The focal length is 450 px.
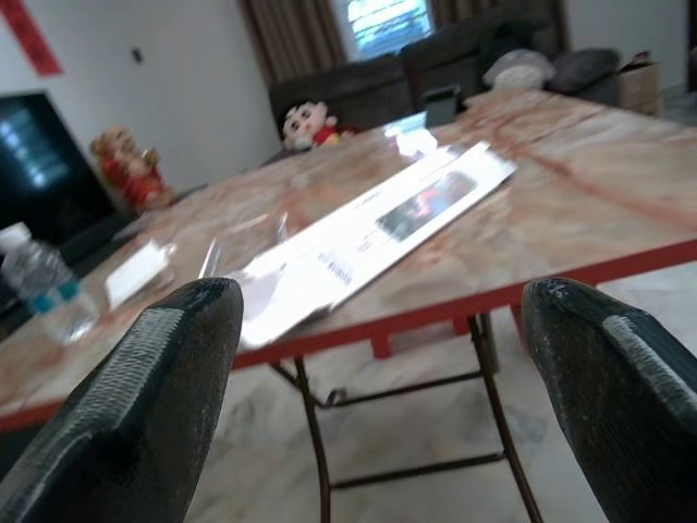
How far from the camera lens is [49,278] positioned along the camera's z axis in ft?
1.636

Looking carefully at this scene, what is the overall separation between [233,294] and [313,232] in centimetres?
36.3

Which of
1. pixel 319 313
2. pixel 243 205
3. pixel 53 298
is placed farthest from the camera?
pixel 243 205

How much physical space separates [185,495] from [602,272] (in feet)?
1.061

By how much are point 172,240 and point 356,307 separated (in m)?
0.596

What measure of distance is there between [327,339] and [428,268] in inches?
4.44

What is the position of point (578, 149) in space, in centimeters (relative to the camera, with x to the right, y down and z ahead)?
(27.3, -13.7, 53.9)

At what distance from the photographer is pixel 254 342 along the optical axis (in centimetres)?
34.8

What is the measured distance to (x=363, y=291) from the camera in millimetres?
391

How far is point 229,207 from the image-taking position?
0.934 m

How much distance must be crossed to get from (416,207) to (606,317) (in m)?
0.404

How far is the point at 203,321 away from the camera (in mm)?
77

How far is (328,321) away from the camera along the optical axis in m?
0.363

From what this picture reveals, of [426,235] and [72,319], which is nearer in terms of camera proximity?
[426,235]

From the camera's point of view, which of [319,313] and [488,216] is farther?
[488,216]

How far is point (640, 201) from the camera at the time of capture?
382 mm

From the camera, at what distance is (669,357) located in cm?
6.3

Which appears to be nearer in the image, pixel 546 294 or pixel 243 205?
pixel 546 294

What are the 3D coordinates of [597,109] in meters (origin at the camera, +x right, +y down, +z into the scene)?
(0.363, -0.230, 0.662)

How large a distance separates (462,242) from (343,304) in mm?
128

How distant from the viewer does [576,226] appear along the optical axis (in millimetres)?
381

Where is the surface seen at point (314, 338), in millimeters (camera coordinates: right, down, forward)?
(-32, 60, 351)

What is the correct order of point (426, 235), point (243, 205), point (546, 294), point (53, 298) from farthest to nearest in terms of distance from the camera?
point (243, 205)
point (53, 298)
point (426, 235)
point (546, 294)
